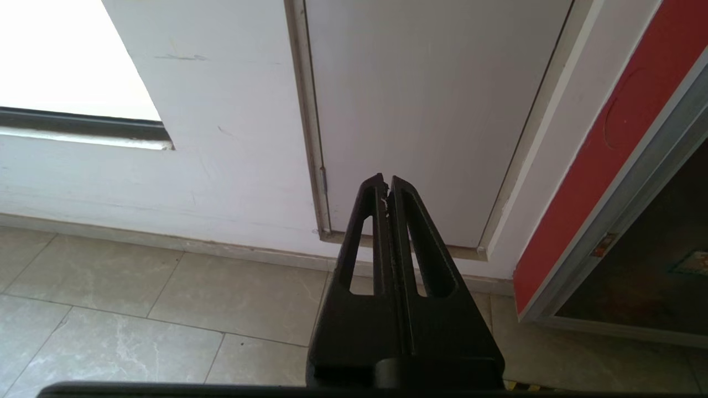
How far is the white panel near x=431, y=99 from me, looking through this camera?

31.6 inches

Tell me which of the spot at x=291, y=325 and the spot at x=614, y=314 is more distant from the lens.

the spot at x=291, y=325

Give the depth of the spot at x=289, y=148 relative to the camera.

37.3 inches

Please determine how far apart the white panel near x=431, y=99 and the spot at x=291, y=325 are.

33.6 inches

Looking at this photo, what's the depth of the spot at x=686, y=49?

20.1 inches

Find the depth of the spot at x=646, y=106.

22.8 inches

